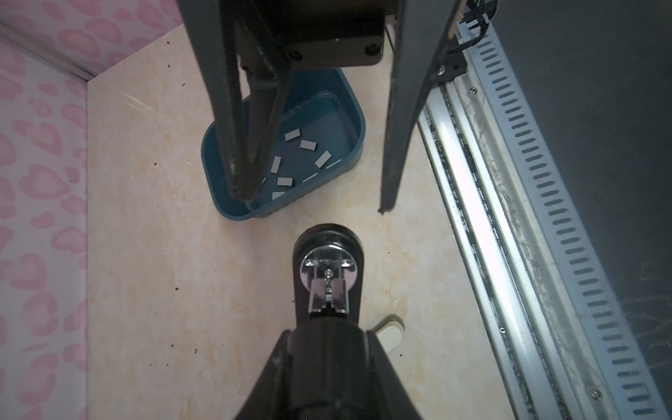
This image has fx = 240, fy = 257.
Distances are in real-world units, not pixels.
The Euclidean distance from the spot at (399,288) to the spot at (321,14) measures 0.299 m.
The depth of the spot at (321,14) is 0.107 m.
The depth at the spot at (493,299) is 0.292 m.
